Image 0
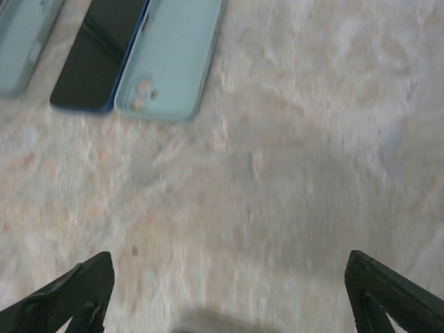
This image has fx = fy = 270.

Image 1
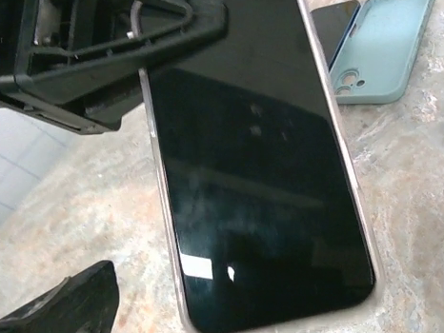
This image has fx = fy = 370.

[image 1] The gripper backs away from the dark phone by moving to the left.
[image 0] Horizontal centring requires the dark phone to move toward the right.
